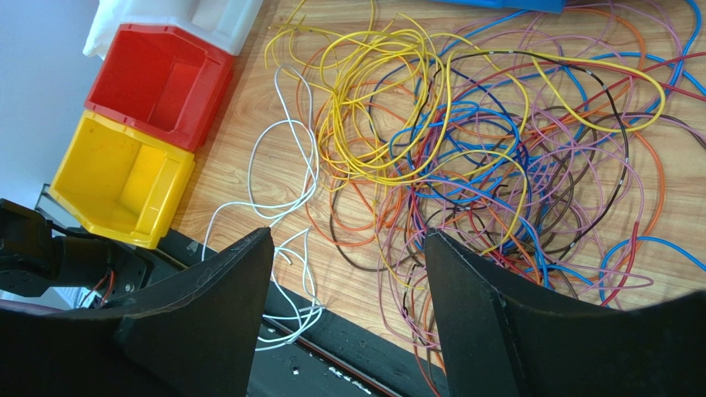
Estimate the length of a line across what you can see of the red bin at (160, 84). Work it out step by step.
Real size: about 12.1 cm
Edges: (141, 130), (183, 30)
Apparent size = sqrt((183 - 141)^2 + (130 - 30)^2) = 108 px
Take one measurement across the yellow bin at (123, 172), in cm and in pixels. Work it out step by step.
Real size: about 12.1 cm
Edges: (97, 234), (141, 132)
Apparent size = sqrt((141 - 97)^2 + (234 - 132)^2) = 111 px
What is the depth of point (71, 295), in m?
0.506
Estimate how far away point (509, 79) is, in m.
0.266
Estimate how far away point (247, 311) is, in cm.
11.4
